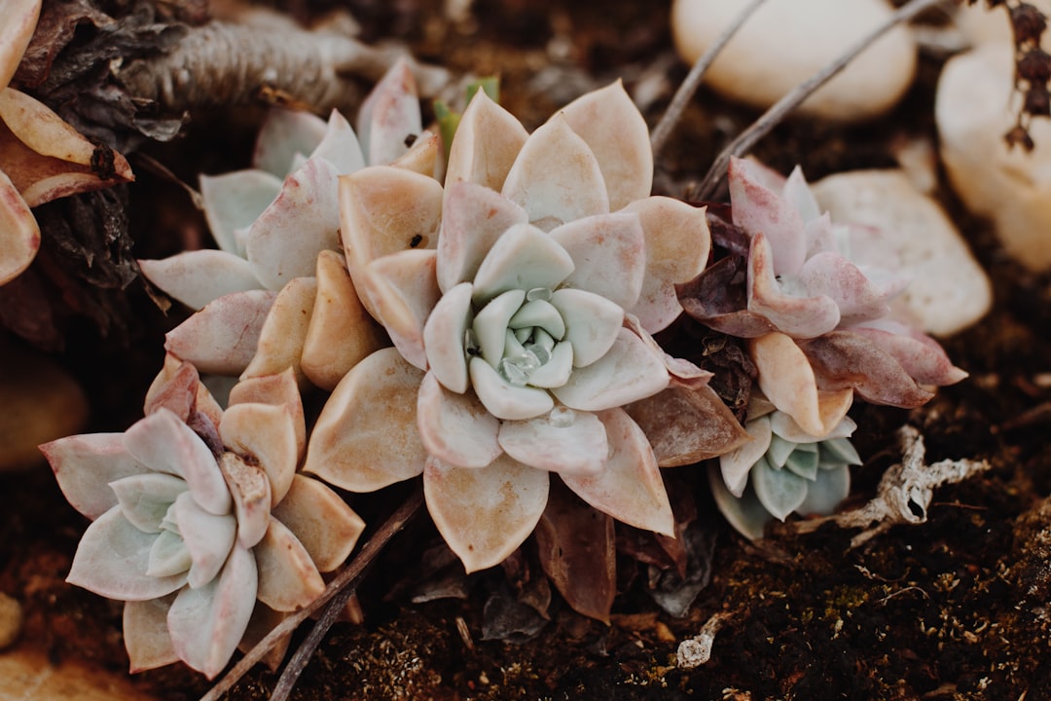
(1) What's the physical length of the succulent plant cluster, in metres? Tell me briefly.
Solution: It's about 0.165 m long.
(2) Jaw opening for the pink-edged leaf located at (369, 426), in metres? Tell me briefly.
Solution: roughly 0.027 m
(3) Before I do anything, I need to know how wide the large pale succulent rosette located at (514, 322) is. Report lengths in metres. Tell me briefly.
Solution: It measures about 0.088 m.
